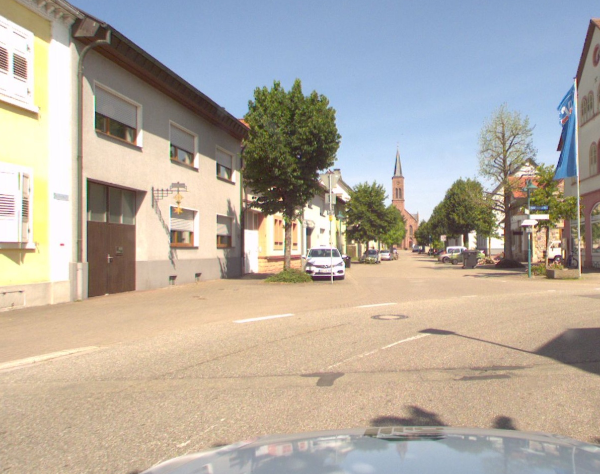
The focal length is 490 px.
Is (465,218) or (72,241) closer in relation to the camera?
(72,241)

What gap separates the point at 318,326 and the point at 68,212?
7898 mm

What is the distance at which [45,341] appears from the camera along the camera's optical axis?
8.48 m

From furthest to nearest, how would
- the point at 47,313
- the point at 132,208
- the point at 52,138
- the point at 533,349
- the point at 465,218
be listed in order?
the point at 465,218, the point at 132,208, the point at 52,138, the point at 47,313, the point at 533,349

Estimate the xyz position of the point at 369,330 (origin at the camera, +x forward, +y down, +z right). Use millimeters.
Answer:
(8371, 1611, 1249)

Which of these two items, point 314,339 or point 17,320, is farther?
point 17,320

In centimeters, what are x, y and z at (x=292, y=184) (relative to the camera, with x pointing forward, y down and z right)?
(1985, -203, -11)

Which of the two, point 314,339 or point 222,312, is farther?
point 222,312

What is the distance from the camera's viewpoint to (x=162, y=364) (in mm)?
6680

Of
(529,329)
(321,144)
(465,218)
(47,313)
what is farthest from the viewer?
(465,218)

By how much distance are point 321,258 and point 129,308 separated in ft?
34.1

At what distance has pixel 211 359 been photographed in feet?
22.3

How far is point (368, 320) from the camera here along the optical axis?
9.52 metres

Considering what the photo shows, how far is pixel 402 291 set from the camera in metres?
15.5

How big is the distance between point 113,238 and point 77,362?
9341 millimetres

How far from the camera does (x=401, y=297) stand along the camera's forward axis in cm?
1364

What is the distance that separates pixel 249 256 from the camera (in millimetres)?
27739

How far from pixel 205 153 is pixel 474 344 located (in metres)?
16.6

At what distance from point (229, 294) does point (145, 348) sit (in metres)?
7.83

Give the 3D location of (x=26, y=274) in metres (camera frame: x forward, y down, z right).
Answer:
(12.45, 0.85, -5.92)

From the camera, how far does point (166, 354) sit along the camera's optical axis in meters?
7.16

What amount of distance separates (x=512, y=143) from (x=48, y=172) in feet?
89.9

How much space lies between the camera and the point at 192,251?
20002 millimetres
